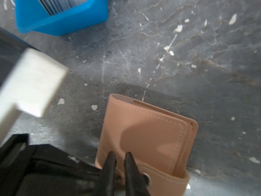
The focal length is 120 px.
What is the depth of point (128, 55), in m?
0.123
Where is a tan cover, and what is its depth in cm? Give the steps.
Location: (145, 133)
Opposite edges: (101, 132), (186, 162)
Size in pixels = √((186 − 101)² + (162 − 132)²) = 90 px
Actual size ≈ 7.9 cm
Depth = focal length × actual size / size in pixels = 120 × 7.9 / 90 = 10.5 cm
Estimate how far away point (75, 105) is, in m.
0.151
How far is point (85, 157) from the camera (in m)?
0.148
